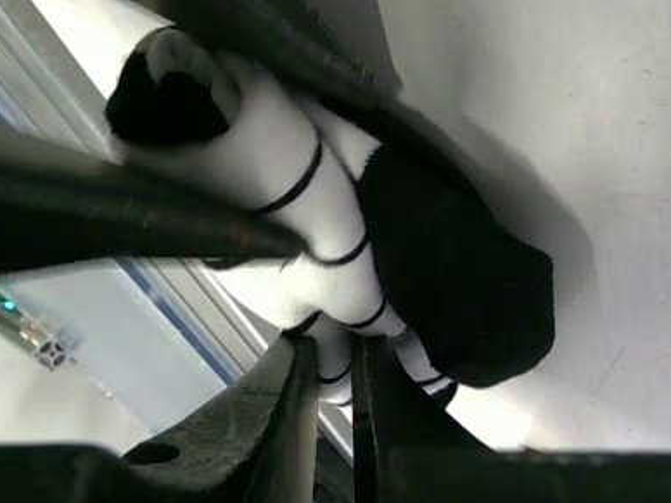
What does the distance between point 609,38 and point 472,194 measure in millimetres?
40

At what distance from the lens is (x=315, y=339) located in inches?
5.08

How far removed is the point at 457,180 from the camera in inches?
4.42

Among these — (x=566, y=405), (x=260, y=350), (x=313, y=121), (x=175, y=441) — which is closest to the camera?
(x=175, y=441)

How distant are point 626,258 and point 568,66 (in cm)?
3.5

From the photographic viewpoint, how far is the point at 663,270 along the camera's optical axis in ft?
0.328

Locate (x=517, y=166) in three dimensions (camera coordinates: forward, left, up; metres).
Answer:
(0.103, -0.028, 0.013)

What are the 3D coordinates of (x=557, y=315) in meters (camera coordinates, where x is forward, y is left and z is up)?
(0.126, -0.042, -0.012)

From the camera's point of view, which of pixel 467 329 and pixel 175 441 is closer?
pixel 175 441

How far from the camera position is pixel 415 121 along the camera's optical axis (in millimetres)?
110

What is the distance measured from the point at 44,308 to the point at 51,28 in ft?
1.583

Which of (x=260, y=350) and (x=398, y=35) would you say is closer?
(x=398, y=35)

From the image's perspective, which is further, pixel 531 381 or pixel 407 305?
pixel 531 381

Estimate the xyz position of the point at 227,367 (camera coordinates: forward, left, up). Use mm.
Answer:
(317, 50, -53)

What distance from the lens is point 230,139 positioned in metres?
0.096

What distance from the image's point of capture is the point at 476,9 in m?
0.086

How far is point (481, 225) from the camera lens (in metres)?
0.108

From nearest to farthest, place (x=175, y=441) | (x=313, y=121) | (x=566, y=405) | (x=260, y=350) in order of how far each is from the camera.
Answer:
(x=175, y=441)
(x=313, y=121)
(x=566, y=405)
(x=260, y=350)

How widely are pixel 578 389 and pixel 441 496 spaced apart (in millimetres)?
119

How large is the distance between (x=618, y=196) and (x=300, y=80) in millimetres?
48

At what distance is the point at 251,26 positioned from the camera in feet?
0.262

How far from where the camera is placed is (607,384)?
132 millimetres
